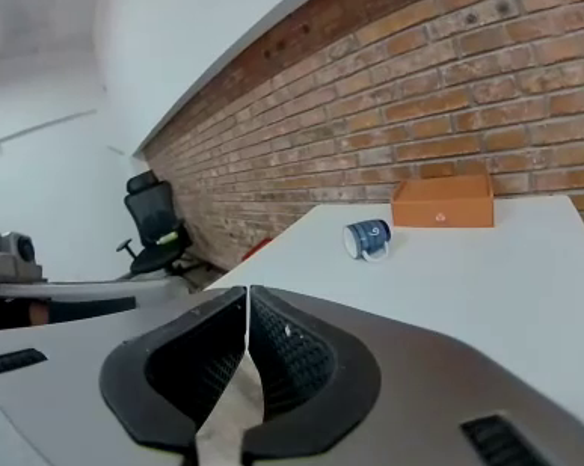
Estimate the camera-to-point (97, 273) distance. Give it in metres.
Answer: 2.10
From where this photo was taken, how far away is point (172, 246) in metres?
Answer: 1.86
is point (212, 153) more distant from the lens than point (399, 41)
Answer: Yes
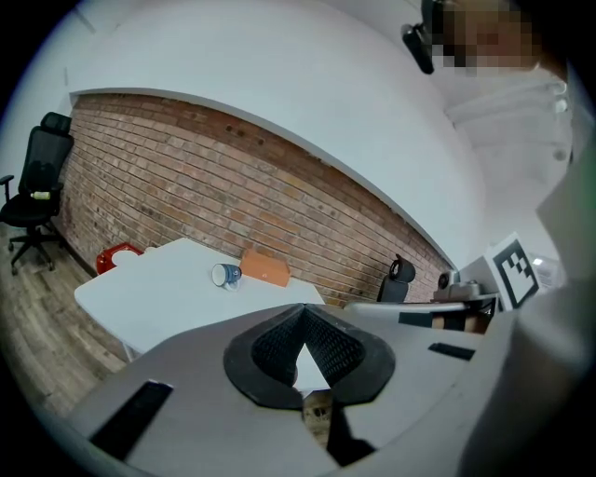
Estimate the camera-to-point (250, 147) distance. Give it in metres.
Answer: 0.63
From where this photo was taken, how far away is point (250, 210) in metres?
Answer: 0.69
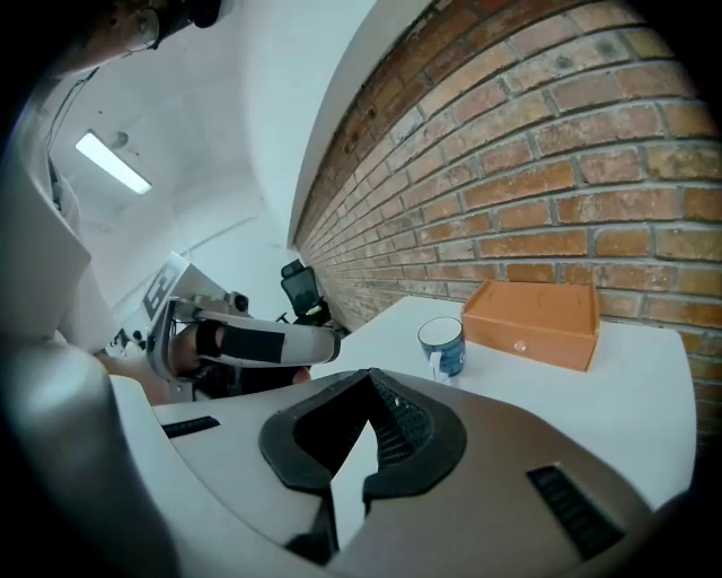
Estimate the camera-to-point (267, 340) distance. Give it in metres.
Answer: 0.10
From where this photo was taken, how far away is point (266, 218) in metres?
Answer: 2.42
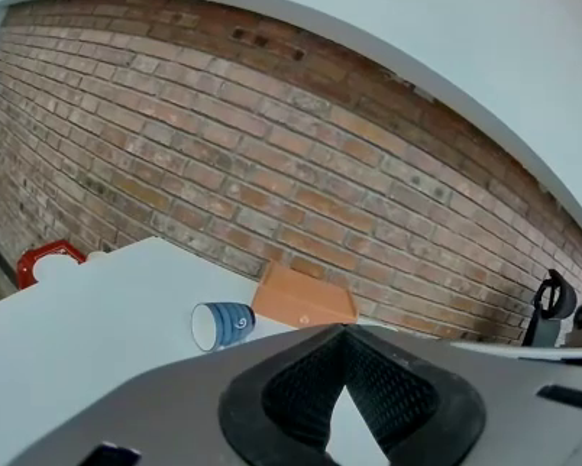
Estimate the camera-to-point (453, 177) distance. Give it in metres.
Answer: 0.51
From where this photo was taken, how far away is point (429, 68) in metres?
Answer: 0.35
